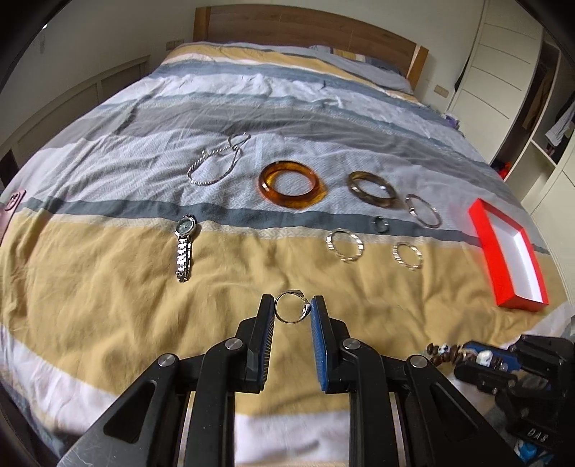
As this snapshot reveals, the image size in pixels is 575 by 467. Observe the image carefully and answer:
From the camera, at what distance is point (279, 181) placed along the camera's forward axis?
26.8 cm

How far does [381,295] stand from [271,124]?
1.131 ft

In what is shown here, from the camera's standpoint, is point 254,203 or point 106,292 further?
point 254,203

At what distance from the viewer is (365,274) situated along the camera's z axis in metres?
0.20

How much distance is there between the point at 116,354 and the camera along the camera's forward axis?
117 millimetres

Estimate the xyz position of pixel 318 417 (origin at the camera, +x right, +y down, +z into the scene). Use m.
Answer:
(0.019, 0.125, 0.124)

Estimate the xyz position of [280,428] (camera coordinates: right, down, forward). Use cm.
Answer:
(-0.9, 12.9, 11.7)

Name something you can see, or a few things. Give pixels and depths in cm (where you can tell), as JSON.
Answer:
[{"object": "dark bangle", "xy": [374, 188]}, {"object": "small dark ring", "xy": [381, 224]}, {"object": "amber bangle", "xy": [292, 183]}, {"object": "chain bracelet", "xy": [216, 161]}, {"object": "silver watch", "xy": [184, 247], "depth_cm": 19.2}, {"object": "thin silver bangle", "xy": [424, 209]}]

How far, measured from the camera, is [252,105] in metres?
0.42

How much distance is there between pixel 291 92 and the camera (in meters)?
0.55

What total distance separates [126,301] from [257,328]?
138 millimetres

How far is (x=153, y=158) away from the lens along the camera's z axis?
25.7 centimetres

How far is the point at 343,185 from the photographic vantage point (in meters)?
0.28

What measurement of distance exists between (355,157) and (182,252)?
0.993ft

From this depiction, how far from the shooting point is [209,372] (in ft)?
0.20

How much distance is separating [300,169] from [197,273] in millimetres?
185

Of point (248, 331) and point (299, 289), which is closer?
point (248, 331)

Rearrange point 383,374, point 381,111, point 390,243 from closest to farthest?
point 383,374, point 390,243, point 381,111
